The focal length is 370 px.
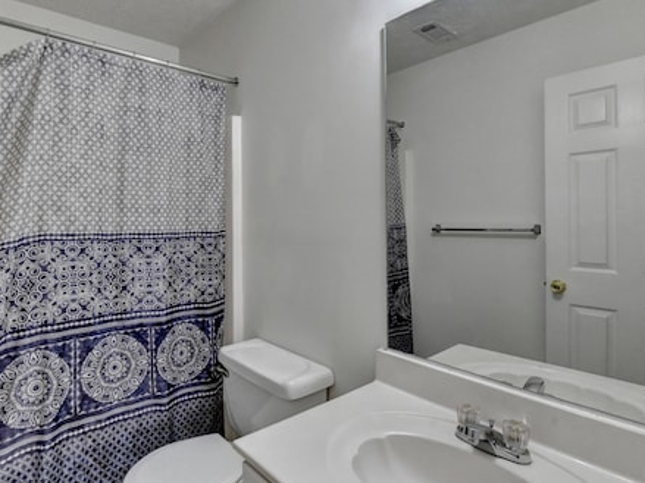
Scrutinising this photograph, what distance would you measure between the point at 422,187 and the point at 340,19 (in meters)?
0.64

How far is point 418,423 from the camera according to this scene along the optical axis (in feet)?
3.19

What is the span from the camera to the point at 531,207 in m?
0.97

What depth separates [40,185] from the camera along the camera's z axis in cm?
119

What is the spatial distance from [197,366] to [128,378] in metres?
0.30

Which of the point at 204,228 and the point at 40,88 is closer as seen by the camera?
the point at 40,88

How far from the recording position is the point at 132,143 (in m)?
1.41

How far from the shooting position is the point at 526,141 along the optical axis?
0.97m

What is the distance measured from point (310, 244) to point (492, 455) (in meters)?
0.79

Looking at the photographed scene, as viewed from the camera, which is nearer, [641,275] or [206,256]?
[641,275]

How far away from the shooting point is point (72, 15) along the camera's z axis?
1653 mm

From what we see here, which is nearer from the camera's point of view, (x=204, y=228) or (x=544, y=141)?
(x=544, y=141)

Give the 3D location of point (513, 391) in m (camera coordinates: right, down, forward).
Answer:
(0.42, 0.34, 0.96)

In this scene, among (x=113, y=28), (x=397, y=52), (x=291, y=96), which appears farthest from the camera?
(x=113, y=28)

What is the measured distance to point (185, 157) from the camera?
5.16ft

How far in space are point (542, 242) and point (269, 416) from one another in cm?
99

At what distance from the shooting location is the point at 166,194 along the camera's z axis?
4.98ft

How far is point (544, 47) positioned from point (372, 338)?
2.91ft

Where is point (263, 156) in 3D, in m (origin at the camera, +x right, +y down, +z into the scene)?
(-0.27, -0.37, 1.56)

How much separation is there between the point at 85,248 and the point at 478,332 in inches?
53.1

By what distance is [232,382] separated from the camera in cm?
146

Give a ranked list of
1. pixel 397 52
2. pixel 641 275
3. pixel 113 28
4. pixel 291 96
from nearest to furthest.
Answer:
pixel 641 275 → pixel 397 52 → pixel 291 96 → pixel 113 28

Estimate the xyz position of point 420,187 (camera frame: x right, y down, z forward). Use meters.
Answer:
(0.28, -0.17, 1.14)
